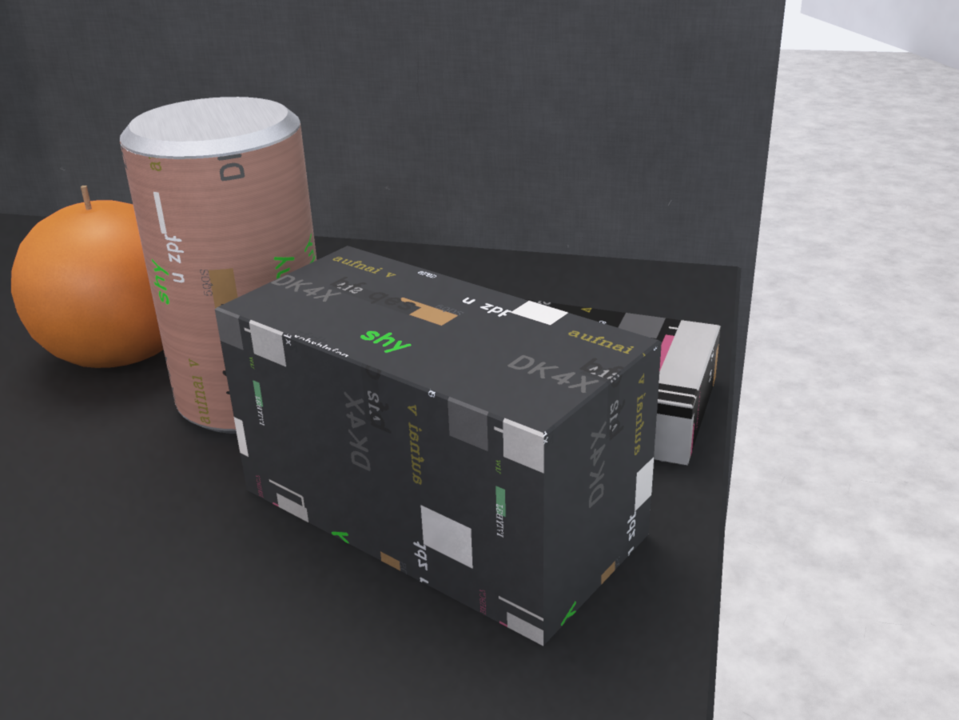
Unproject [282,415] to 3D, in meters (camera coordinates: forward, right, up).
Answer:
(0.339, -0.066, -0.019)

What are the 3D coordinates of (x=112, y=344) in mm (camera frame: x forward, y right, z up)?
(430, -157, 7)

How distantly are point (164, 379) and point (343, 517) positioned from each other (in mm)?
151

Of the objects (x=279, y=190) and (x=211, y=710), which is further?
(x=279, y=190)

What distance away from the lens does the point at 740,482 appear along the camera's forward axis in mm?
1660

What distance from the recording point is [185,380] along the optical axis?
40.0 cm

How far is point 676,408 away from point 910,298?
2.062 m

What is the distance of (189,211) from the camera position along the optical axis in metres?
0.359

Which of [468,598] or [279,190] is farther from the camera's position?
[279,190]

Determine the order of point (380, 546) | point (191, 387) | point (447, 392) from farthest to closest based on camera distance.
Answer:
point (191, 387)
point (380, 546)
point (447, 392)

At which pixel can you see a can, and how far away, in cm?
(214,226), 36.2 cm

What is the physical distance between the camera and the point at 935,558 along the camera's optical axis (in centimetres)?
148.5

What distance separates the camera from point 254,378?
340mm

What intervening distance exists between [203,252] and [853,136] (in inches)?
127.18

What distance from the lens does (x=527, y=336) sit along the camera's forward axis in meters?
0.313

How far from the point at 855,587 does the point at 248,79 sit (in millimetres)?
1160

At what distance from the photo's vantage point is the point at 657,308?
49.7 centimetres

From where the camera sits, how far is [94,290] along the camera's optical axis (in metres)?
0.417
